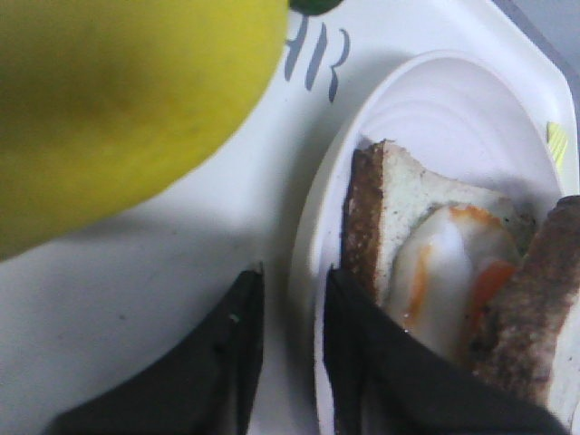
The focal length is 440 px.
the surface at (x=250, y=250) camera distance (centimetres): 13.5
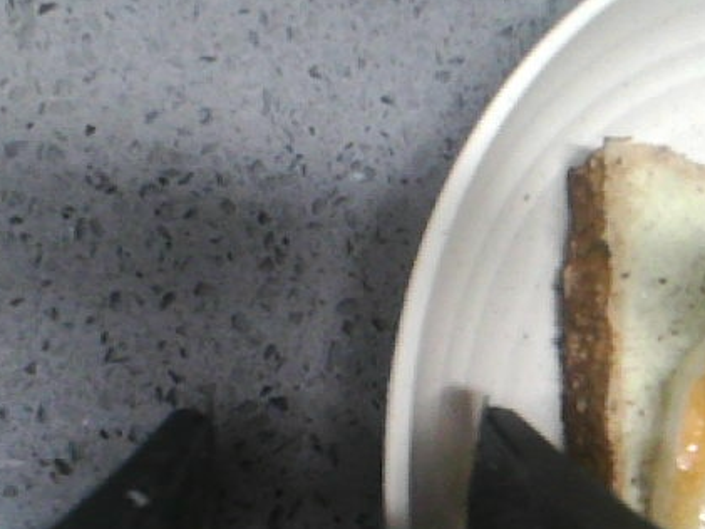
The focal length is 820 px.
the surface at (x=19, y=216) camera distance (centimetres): 12.5
